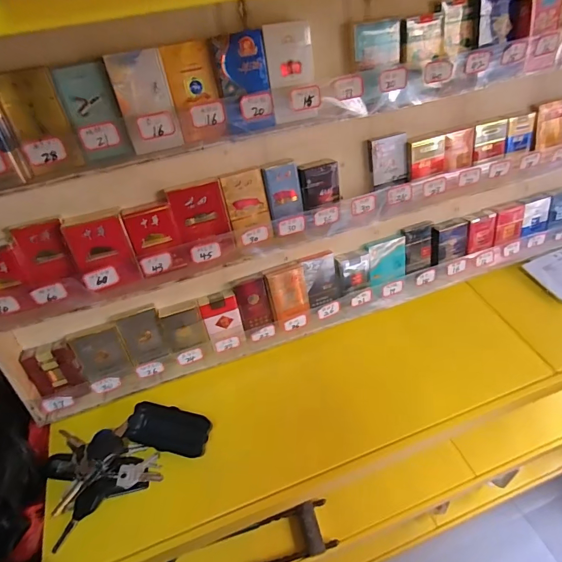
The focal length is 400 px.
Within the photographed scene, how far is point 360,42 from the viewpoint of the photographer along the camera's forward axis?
0.483m

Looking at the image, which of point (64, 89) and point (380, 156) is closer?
point (64, 89)

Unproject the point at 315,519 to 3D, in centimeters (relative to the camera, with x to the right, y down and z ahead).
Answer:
(7.3, 50.0, 82.7)

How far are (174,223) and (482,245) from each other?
0.537 m

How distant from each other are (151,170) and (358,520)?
793mm

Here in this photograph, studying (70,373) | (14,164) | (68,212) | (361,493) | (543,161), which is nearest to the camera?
(14,164)

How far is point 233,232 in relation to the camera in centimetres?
53.6

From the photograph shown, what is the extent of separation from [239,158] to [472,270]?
1.460ft

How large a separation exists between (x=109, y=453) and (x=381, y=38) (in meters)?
0.610

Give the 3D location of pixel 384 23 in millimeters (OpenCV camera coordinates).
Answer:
(126, -314, 480)

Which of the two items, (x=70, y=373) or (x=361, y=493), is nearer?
(x=70, y=373)

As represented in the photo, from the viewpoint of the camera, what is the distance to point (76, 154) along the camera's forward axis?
0.441m

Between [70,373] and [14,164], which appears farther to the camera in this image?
[70,373]

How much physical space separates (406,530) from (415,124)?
3.833ft

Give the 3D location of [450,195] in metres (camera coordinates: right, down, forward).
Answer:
(0.254, -0.128, 0.586)

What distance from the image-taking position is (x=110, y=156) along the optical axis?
44.1cm

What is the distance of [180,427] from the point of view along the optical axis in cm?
51.5

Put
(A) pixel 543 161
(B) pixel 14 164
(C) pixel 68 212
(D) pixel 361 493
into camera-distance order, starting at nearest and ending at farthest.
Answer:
(B) pixel 14 164 → (C) pixel 68 212 → (A) pixel 543 161 → (D) pixel 361 493

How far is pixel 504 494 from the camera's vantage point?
3.987 feet

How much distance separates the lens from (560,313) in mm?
653

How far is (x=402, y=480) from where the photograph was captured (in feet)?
2.820

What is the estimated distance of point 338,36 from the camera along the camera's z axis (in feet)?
1.575

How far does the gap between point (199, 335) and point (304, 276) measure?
183 millimetres
